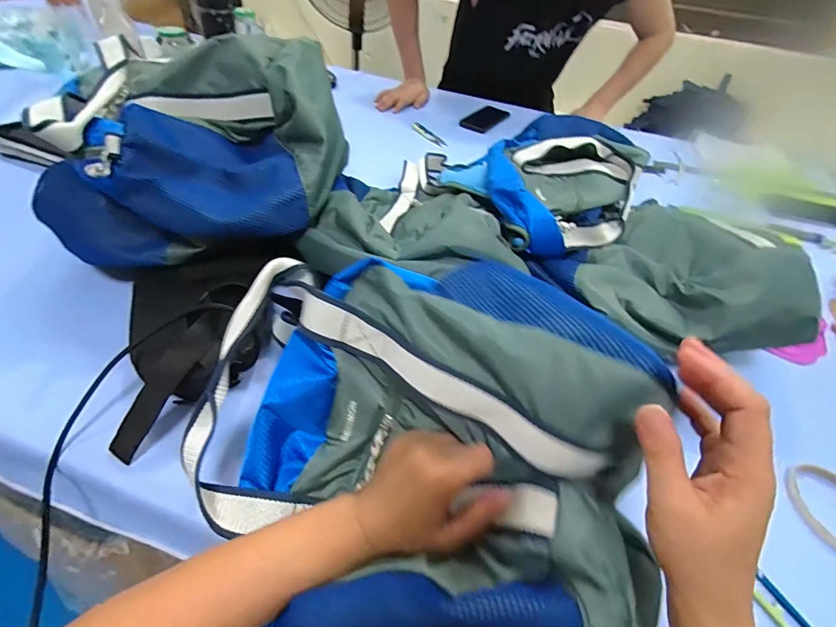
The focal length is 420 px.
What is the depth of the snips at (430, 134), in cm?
97.9
